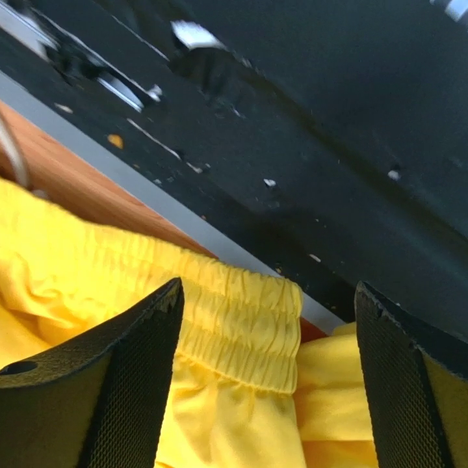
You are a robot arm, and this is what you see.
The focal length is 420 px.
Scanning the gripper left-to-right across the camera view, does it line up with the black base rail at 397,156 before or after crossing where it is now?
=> After
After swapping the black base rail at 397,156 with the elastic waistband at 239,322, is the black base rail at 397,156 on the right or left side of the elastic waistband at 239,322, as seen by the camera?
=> Left
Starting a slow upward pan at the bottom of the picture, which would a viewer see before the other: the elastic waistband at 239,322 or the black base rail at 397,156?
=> The elastic waistband
